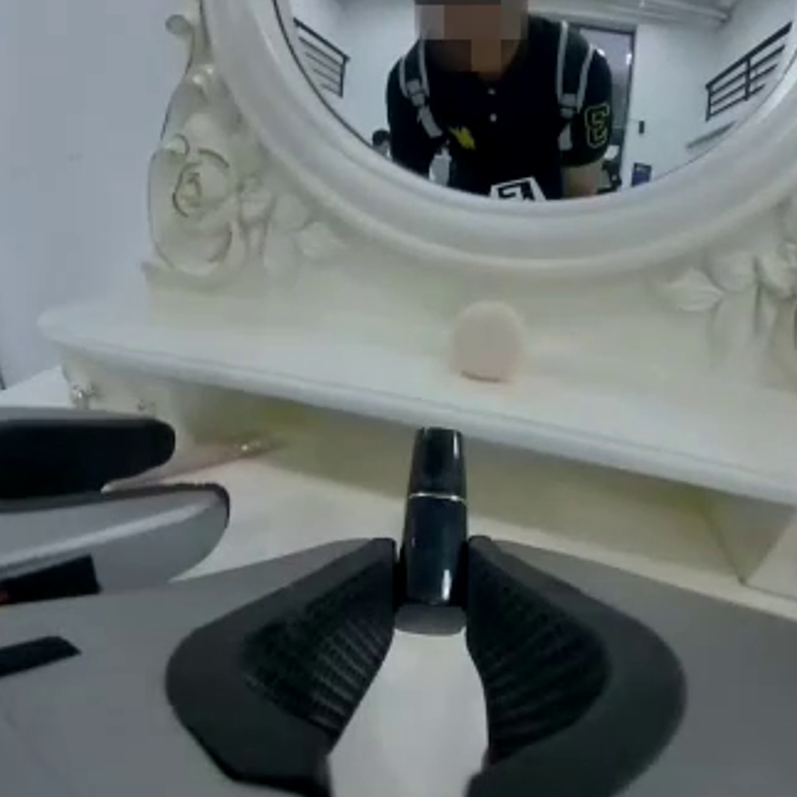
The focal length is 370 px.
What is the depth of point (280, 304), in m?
0.302
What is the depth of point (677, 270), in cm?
21.8
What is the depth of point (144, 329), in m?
0.229
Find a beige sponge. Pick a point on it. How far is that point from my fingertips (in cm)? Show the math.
Where the fingertips would meet: at (406, 528), depth ≈ 10.7 cm
Beige sponge: at (482, 341), depth ≈ 19.0 cm
Forward = object depth - fingertip depth = 19.0 - 10.7 = 8.3 cm
Right of the fingertips ≈ 3.4 cm
Down from the fingertips ≈ -5.9 cm
Straight-line distance = √(forward² + right² + down²) = √(8.3² + 3.4² + (-5.9)²) = 10.7 cm
